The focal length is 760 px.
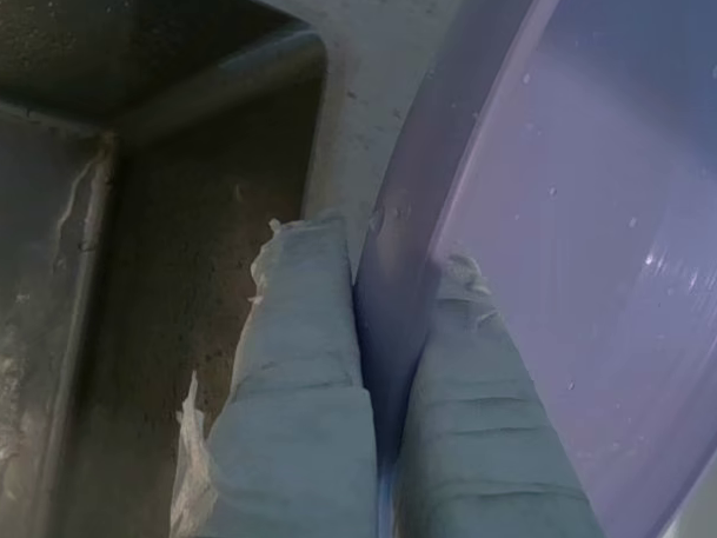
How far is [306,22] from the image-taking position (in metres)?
0.282

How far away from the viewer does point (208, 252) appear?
33.7 centimetres

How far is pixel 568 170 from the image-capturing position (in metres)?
0.189

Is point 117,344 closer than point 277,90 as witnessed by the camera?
No

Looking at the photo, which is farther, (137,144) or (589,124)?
(137,144)

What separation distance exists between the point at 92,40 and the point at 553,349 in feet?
0.779

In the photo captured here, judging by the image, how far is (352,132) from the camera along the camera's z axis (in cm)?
29.0

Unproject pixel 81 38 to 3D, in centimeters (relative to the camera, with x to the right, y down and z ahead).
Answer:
(-12.1, -10.1, 32.2)

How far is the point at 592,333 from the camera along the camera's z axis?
0.222 meters

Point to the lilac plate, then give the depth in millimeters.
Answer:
(658, 193), 218 millimeters

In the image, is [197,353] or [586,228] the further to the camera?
[197,353]

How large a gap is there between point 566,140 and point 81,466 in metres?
0.339

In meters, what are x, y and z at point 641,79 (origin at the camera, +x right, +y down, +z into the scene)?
(0.069, -0.046, 0.192)

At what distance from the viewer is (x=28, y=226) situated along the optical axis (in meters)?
0.436

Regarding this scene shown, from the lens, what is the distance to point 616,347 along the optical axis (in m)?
0.230

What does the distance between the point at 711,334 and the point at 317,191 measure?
0.463 ft

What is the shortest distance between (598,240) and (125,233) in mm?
289

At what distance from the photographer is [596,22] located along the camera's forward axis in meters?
0.169
